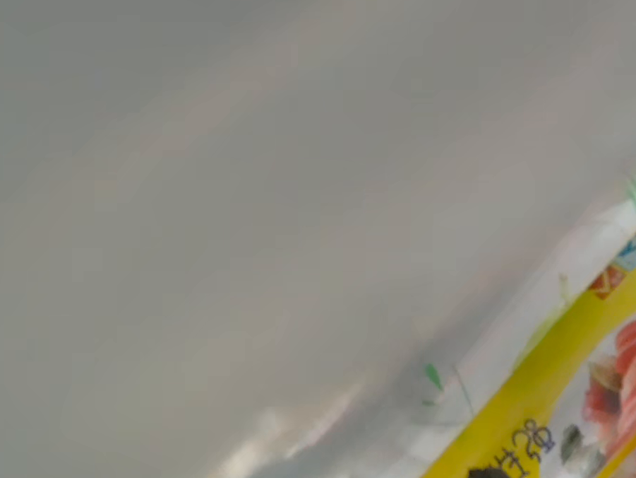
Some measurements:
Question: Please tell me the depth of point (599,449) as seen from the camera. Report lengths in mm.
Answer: 122 mm

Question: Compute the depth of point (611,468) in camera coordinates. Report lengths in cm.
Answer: 12.9 cm

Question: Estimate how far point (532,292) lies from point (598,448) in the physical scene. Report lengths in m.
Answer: 0.048 m

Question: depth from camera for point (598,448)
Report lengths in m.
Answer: 0.122 m

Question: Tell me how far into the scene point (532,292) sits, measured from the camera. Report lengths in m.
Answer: 0.105 m

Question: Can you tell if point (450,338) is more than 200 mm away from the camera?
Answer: Nope

